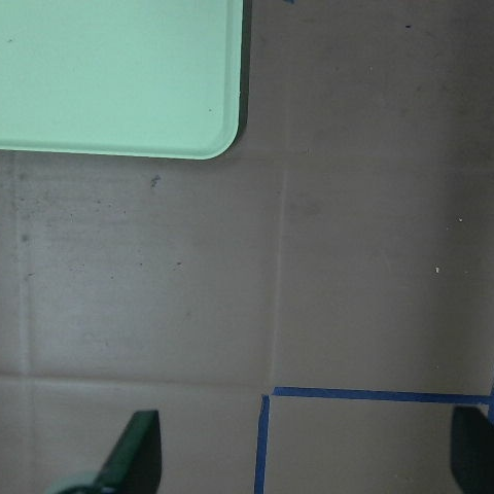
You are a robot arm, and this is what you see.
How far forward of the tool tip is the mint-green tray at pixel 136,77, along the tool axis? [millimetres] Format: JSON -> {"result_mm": 289}
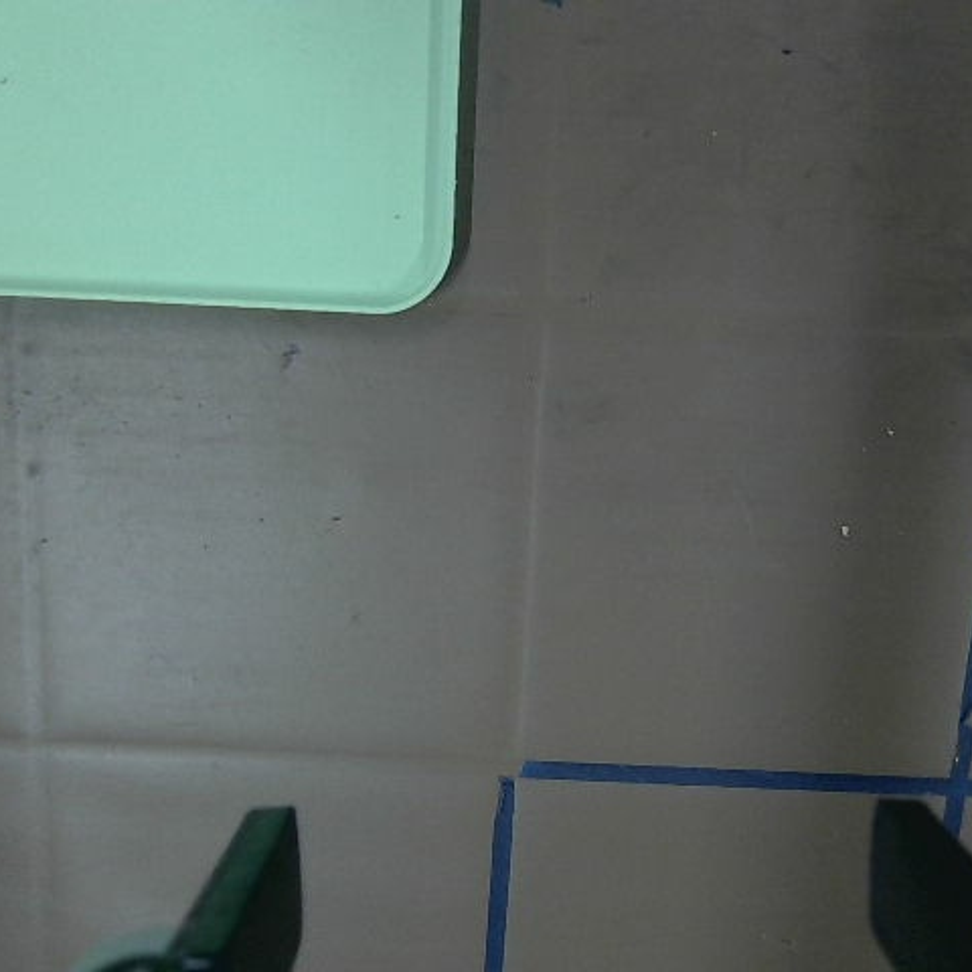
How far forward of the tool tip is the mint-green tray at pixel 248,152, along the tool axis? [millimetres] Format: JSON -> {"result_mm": 289}
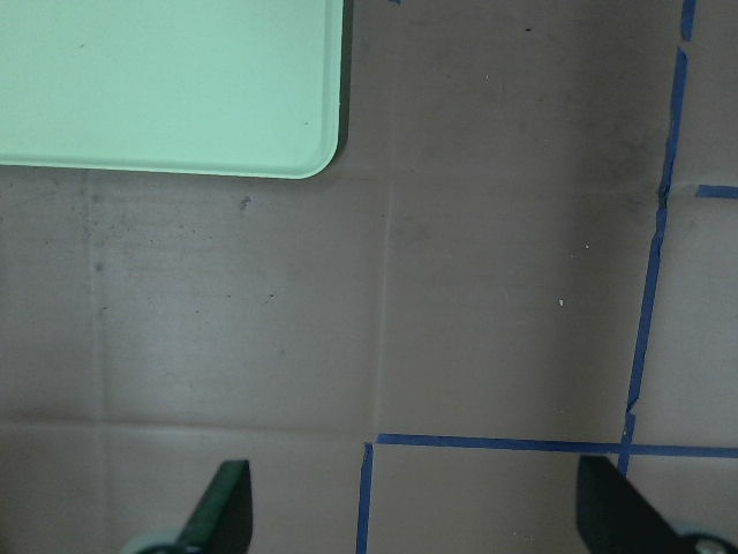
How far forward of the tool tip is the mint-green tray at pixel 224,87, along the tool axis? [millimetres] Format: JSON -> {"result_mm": 289}
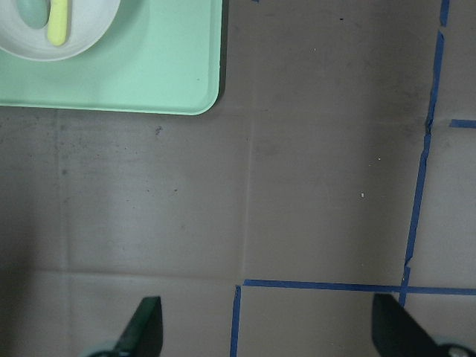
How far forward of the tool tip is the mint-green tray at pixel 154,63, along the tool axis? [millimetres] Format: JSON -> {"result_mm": 290}
